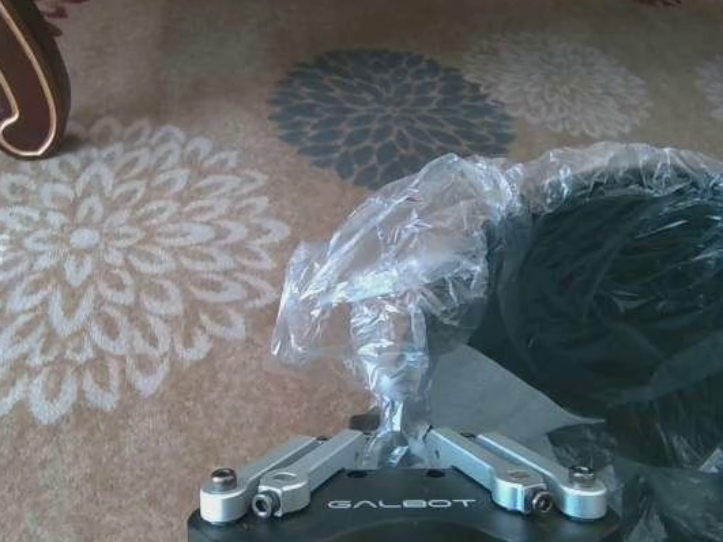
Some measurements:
### which is deeper the point at (128,72) or the point at (323,214)
the point at (128,72)

### camera to the point at (223,324) distance pls
54.9 cm

### So how far away from us is the point at (454,104) in this picture?
87.1 cm

### Tell me the distance from the camera to the point at (204,195).
66.7 cm

### If I drew a straight line from the point at (454,104) to the point at (128,72), how long would it be?
50.1 cm

